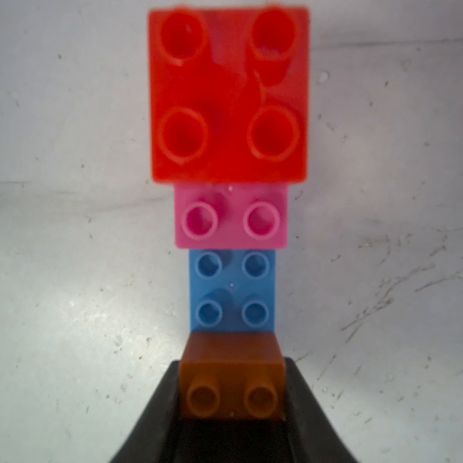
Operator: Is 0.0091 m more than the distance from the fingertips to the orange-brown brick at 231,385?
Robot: No.
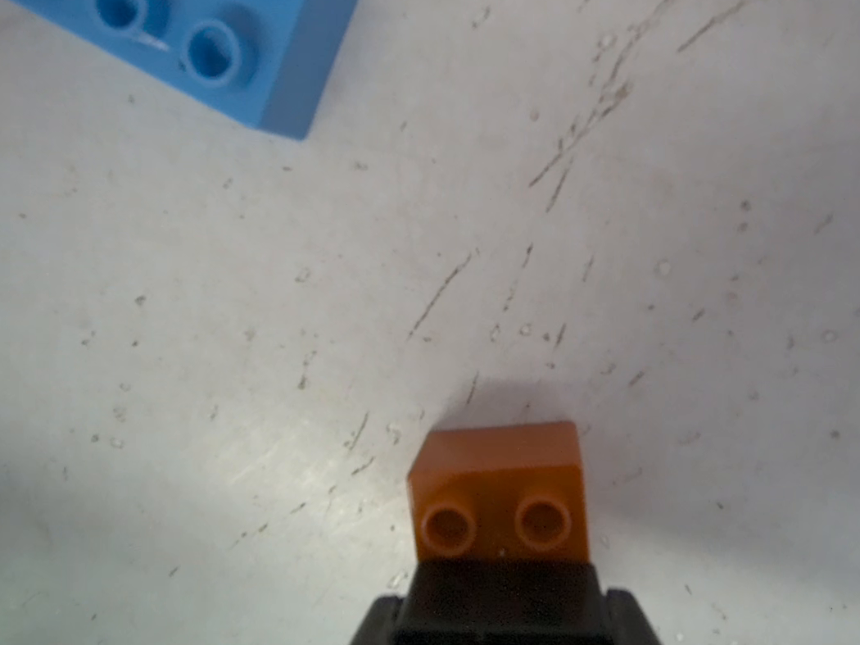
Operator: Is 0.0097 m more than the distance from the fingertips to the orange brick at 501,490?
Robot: No.
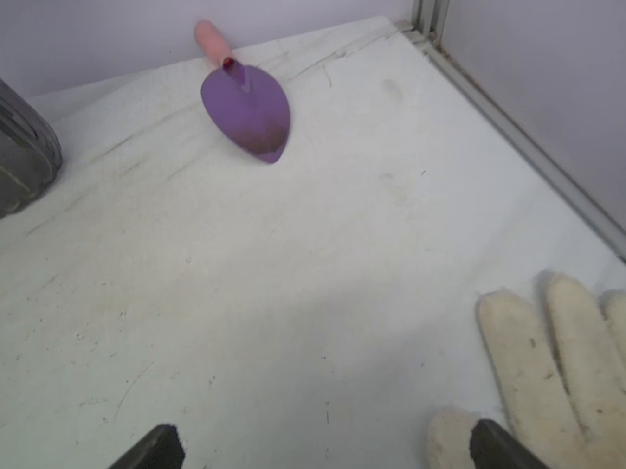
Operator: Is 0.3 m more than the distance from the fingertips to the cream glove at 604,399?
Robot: Yes.
